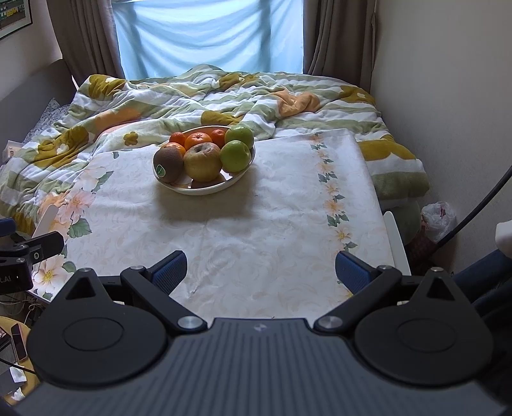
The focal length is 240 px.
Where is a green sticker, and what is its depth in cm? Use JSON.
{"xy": [160, 171], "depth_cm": 36.7}
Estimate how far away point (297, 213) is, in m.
0.377
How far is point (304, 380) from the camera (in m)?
0.037
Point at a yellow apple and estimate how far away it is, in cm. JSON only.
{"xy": [202, 161], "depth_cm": 37.7}
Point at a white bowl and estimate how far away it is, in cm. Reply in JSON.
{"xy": [205, 191], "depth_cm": 37.2}
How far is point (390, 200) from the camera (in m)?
0.585
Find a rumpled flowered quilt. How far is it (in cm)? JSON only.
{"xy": [224, 93], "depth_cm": 111.8}
